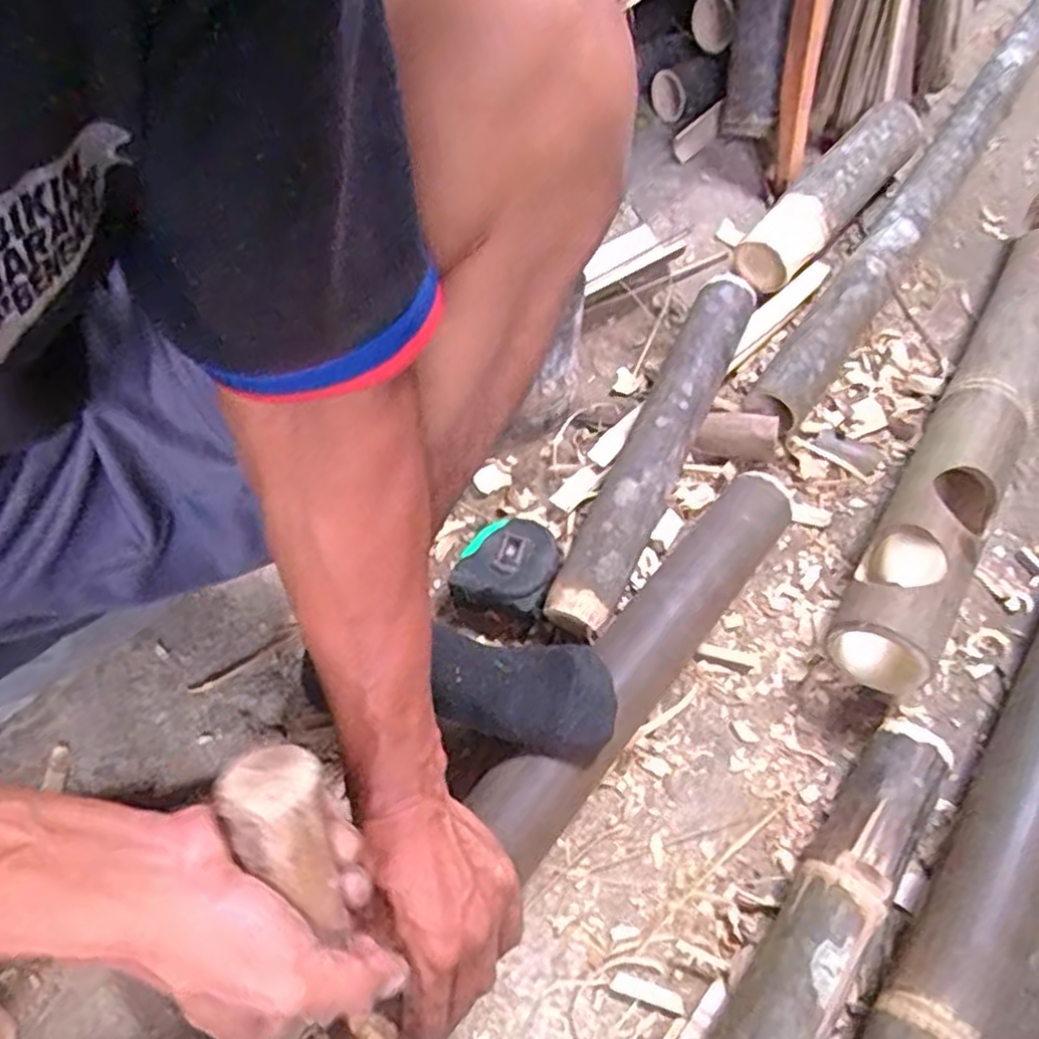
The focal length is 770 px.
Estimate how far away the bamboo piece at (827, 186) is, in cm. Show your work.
Edges: (911, 109), (745, 281)
Actual size ≈ 27.3 cm
Size in the image = sqrt((911 - 745)^2 + (281 - 109)^2) = 239 px
Depth = focal length * actual size / size in the image = 770 * 27.3 / 239 = 88.0 cm
